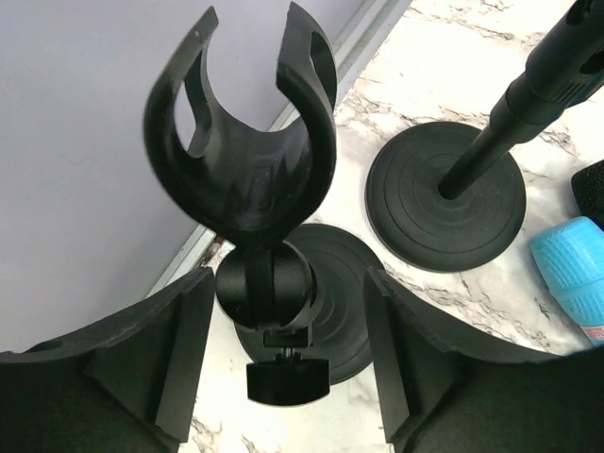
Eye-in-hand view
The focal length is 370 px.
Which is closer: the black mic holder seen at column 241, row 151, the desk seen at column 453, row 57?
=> the black mic holder
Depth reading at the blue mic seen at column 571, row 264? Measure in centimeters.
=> ~22.1 cm
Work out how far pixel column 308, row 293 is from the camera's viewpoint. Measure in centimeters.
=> ~8.4 cm
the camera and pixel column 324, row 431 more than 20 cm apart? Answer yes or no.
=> yes
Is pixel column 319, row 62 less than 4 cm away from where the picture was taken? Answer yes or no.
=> no
